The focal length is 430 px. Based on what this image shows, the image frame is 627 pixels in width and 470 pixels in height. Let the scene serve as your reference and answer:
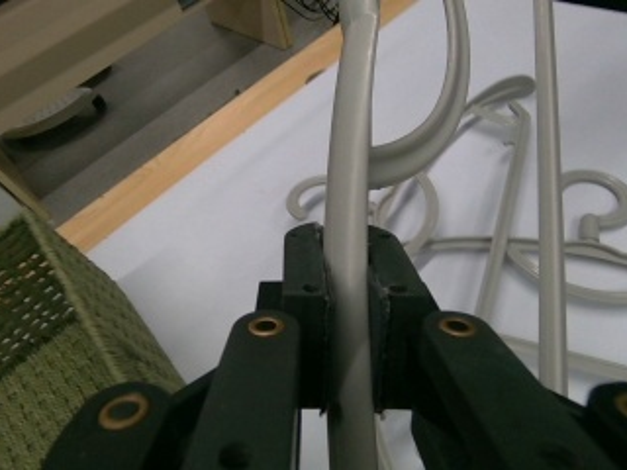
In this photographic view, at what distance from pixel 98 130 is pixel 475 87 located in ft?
5.28

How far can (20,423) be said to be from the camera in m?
0.33

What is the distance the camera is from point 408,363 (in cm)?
8.2

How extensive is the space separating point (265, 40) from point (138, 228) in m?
1.59

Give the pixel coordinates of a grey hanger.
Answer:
(349, 177)

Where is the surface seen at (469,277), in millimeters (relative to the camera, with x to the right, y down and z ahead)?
(124, 34, 344)

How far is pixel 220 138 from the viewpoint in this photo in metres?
0.54

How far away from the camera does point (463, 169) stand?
1.348 feet

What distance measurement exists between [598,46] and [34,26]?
4.368 feet

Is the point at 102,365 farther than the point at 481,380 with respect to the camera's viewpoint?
Yes

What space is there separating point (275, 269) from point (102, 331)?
0.17m

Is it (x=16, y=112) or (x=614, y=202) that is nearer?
(x=614, y=202)

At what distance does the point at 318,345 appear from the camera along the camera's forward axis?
0.267 ft

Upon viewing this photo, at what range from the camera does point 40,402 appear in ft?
1.12

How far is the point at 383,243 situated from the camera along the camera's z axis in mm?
107

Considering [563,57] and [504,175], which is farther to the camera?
[563,57]

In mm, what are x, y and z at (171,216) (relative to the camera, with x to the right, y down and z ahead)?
(-153, -20, 451)

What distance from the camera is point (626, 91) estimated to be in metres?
0.43
